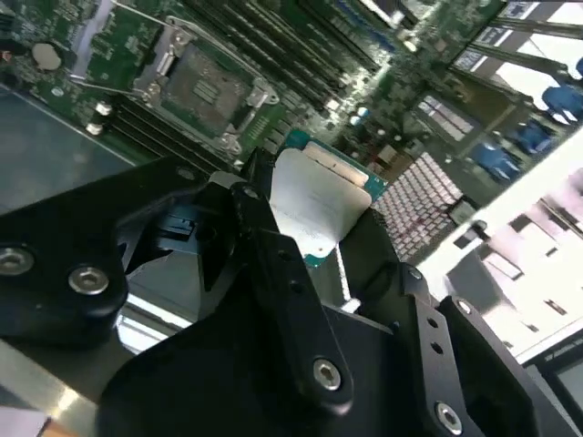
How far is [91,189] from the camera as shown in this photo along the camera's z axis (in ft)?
0.276

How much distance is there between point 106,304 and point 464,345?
9.4 cm

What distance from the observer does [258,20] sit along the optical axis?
0.271 meters

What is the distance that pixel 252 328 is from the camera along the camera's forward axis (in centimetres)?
7.6

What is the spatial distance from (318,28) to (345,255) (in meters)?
0.200

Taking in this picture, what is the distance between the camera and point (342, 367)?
0.067m

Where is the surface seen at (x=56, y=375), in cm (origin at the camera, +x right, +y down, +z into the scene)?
(-3.6, 2.5, 5.5)

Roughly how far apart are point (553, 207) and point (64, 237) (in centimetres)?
43.2

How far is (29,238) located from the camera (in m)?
0.065

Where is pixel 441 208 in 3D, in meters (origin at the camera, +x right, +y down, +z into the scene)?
(0.092, -0.004, 0.219)

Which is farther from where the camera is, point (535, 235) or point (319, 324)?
point (535, 235)

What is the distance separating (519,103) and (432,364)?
178mm

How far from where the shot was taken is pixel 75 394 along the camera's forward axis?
55mm

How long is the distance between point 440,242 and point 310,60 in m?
0.178

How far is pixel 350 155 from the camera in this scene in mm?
323

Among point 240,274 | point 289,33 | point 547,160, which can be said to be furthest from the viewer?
point 289,33

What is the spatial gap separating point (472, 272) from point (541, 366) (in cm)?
147.5

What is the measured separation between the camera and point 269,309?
7.4 centimetres

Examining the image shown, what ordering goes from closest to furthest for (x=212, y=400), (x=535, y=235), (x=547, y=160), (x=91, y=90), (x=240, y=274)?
(x=212, y=400) → (x=240, y=274) → (x=547, y=160) → (x=91, y=90) → (x=535, y=235)

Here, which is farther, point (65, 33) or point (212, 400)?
point (65, 33)

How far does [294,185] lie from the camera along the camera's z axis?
0.480 ft

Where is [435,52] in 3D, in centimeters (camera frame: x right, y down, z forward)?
(11.4, -12.9, 28.1)

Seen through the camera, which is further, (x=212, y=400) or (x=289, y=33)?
(x=289, y=33)
